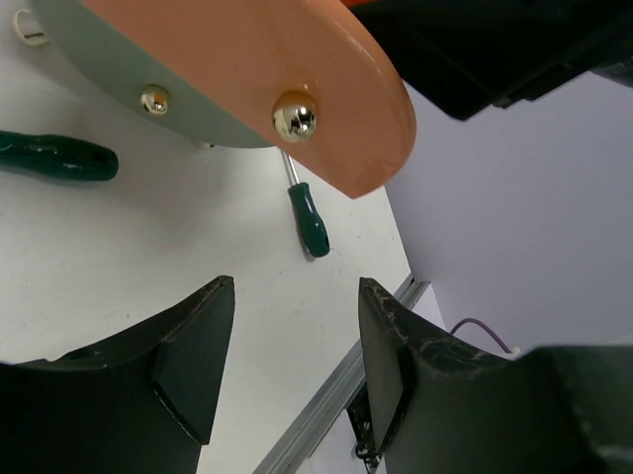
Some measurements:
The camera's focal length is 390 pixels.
How much space is there between your fingertips and the metal knob near (154, 98)? Use a full sentence.
The metal knob near (154, 98) lies roughly 21.5 cm from the fingertips.
Can you tell me the distance from the gripper's fingers to the stowed screwdriver near (311, 224)? Use a full sentence.
Right now, the stowed screwdriver near (311, 224) is 34.6 cm from the gripper tips.
